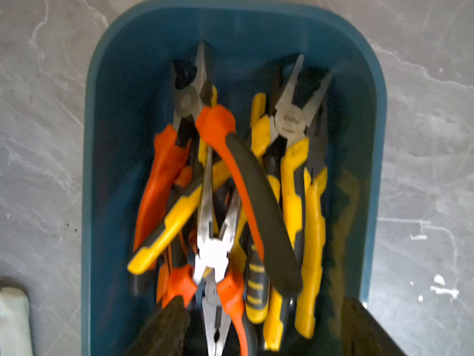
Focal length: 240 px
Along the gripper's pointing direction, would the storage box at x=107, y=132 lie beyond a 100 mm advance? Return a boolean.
false

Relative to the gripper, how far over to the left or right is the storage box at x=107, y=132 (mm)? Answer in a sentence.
Relative to the jaws, the side-to-side position of the storage box at x=107, y=132 is 91 mm to the left.

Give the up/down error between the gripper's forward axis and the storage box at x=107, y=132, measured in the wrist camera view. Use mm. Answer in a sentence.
Measured in the wrist cam image, the storage box at x=107, y=132's vertical distance from the end effector's aim line is 43 mm up.

